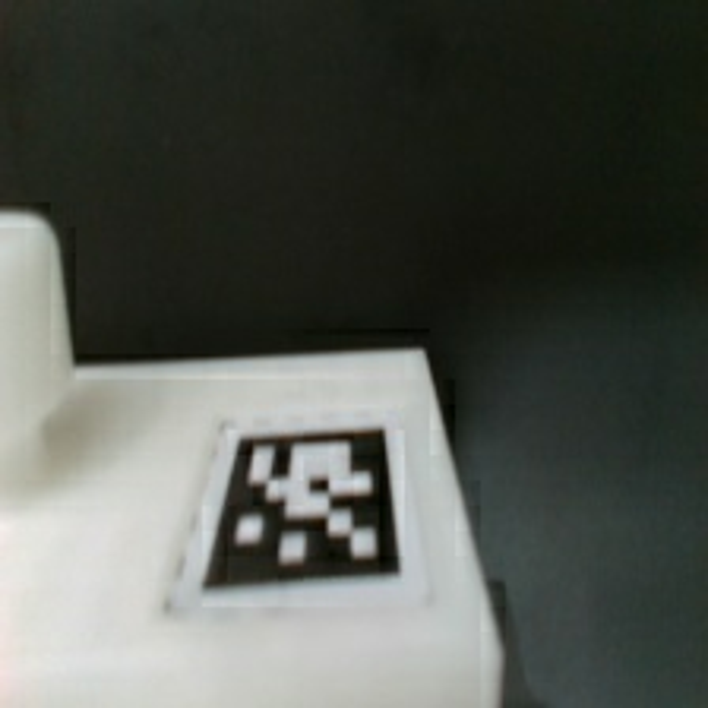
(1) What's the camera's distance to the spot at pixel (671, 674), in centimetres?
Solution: around 10.7 centimetres
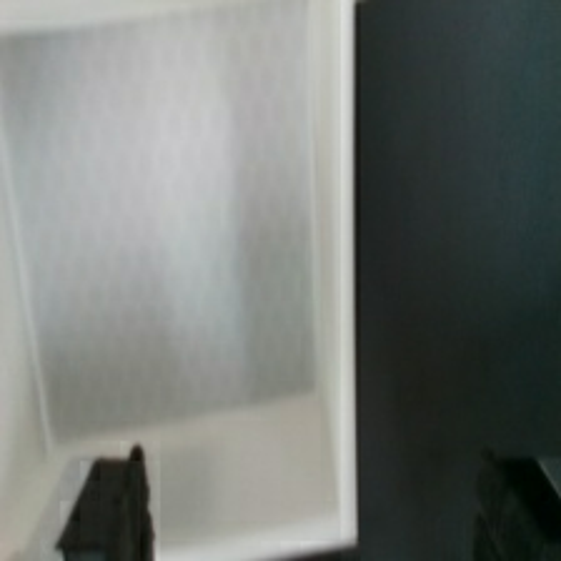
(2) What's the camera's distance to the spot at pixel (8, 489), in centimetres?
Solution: around 12.3 centimetres
